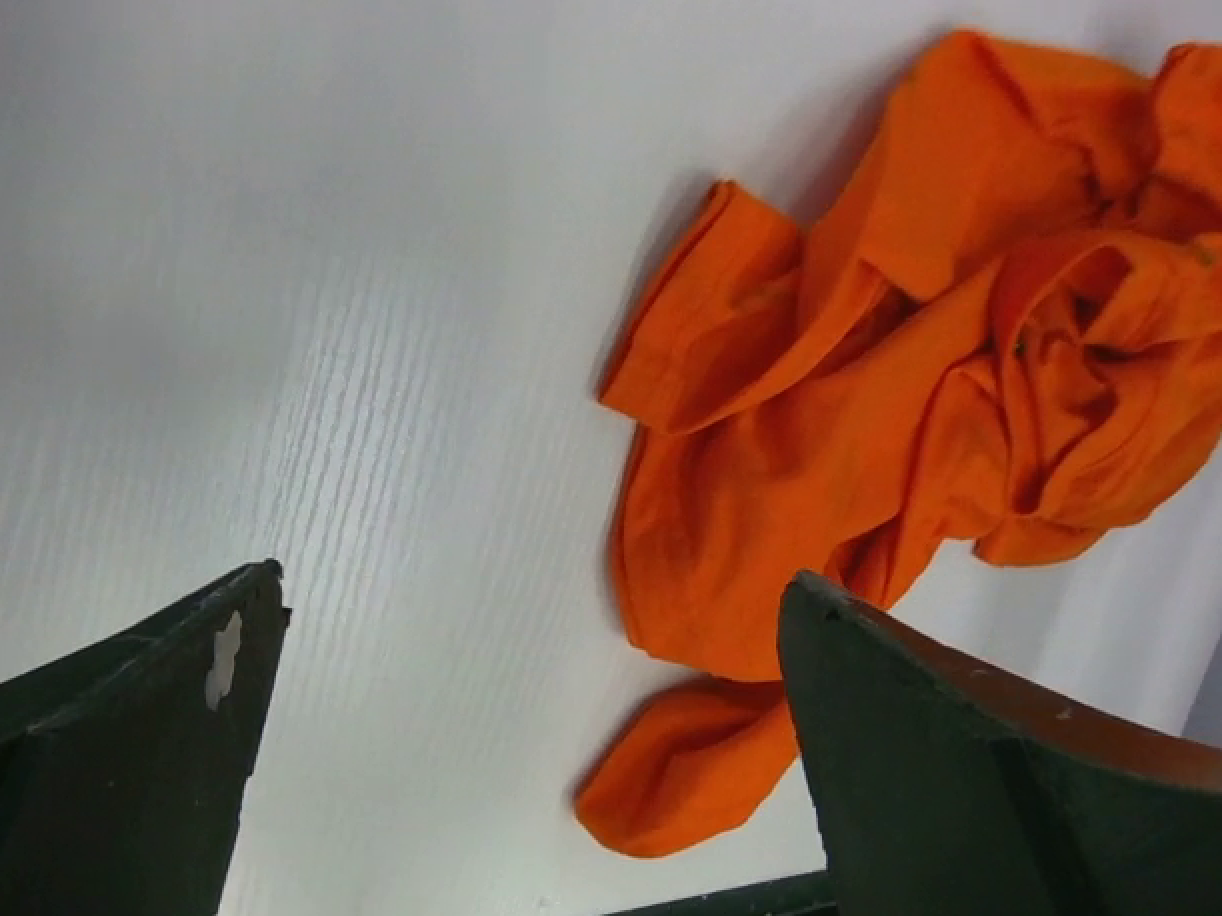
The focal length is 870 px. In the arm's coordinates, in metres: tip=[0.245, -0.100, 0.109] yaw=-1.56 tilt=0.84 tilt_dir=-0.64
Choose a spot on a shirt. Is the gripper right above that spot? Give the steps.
Shirt: at (941, 361)
Going straight down, the gripper lands at: (326, 485)
Gap right in the picture: about 0.245 m
Gap up in the picture: about 0.021 m
Picture right, in the arm's axes = (cos(yaw), sin(yaw)) = (cos(-1.56), sin(-1.56)) = (0.011, -1.000)
Picture up, in the arm's axes = (-sin(yaw), cos(yaw)) = (1.000, 0.011)
Move = gap right * picture right + gap up * picture up = 0.245 * (0.011, -1.000) + 0.021 * (1.000, 0.011) = (0.024, -0.245) m
Goal = tip + move = (0.245, -0.100) + (0.024, -0.245) = (0.269, -0.345) m
Distance to move = sqrt(0.024^2 + (-0.245)^2) = 0.246 m
Lined up (within 0.02 m)? 0.246 >= 0.02, so no
